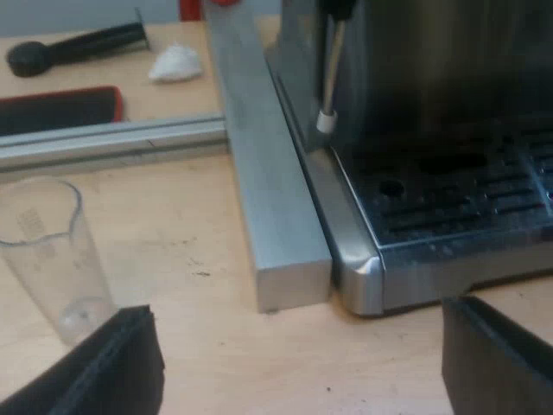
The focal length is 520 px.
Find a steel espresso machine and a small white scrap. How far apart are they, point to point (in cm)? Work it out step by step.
Steel espresso machine: pixel (417, 101), depth ~ 41.3 cm
Small white scrap: pixel (177, 64), depth ~ 56.7 cm
Offset across the image ~ 23.2 cm
Depth offset = 56.7 - 41.3 = 15.4 cm
Total distance = sqrt(offset across the image**2 + depth offset**2) = sqrt(23.2**2 + 15.4**2) = 27.8 cm
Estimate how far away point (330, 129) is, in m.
0.391
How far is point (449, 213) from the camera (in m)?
0.365
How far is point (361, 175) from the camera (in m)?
0.393
